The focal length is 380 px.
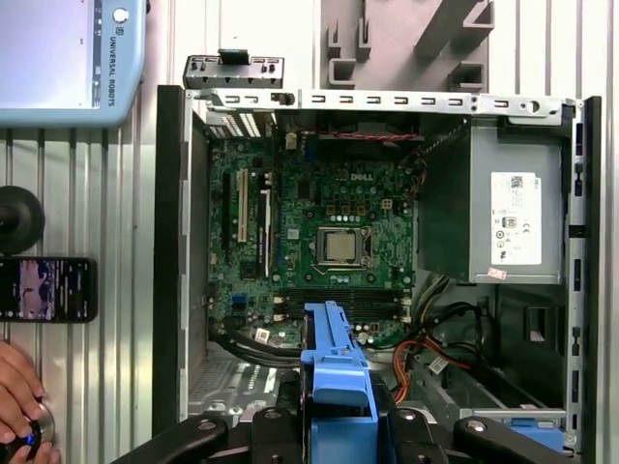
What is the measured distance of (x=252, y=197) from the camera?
0.452m

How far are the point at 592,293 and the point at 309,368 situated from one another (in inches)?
11.09

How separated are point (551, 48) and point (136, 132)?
0.534 metres

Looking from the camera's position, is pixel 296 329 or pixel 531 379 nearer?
pixel 531 379

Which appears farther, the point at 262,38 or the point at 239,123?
the point at 262,38

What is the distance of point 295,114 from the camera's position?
1.067ft

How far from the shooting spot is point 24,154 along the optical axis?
0.469m

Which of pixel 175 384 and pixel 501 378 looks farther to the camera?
pixel 501 378

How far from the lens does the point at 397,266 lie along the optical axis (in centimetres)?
45.5

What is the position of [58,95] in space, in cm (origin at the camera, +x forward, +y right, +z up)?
(43.7, -29.1, 16.4)

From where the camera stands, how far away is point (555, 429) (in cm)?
31.2

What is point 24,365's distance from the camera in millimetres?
457

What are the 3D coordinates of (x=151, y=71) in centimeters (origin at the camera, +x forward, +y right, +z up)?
(47.2, -19.7, 20.6)

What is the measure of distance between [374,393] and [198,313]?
33.3 cm

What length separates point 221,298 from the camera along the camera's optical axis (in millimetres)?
454

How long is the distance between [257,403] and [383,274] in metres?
0.211

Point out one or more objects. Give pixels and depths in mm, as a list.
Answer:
- light-blue pendant (68, 58): 438 mm
- phone (47, 288): 457 mm

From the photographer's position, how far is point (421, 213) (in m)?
0.460
